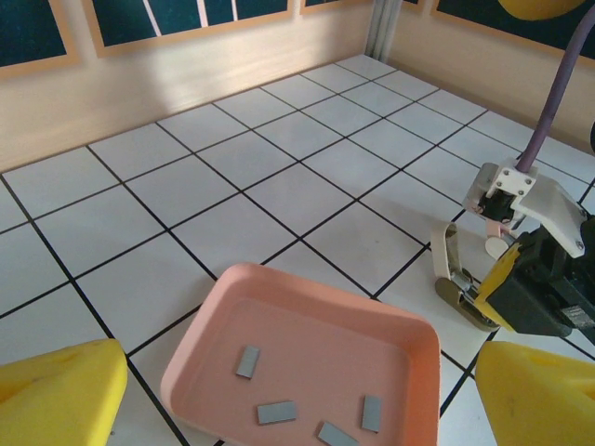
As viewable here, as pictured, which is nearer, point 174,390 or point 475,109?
point 174,390

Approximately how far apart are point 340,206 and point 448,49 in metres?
0.506

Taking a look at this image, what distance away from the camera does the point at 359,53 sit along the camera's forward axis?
0.810 m

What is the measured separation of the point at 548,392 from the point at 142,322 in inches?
12.16

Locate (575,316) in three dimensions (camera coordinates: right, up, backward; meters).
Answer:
(0.182, -0.060, -0.237)

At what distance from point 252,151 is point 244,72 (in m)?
0.188

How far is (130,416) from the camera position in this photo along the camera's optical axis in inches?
10.34

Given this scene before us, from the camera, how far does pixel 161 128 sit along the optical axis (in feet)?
1.716

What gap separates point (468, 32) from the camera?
0.694 metres

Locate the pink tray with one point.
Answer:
(306,279)

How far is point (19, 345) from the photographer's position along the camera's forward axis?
0.955 feet

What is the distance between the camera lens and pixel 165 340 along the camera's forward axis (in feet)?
1.003

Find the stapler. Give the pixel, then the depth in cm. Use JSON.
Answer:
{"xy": [457, 270], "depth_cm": 35.4}

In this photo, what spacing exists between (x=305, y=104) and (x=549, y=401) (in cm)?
59.4

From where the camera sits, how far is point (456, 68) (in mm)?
737

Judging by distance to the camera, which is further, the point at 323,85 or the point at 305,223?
the point at 323,85

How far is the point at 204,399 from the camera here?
27.4 centimetres

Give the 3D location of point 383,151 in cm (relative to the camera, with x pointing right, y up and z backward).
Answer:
(12.8, 10.7, -53.5)

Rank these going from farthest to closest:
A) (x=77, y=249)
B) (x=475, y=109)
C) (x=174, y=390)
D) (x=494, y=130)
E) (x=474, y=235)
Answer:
1. (x=475, y=109)
2. (x=494, y=130)
3. (x=474, y=235)
4. (x=77, y=249)
5. (x=174, y=390)
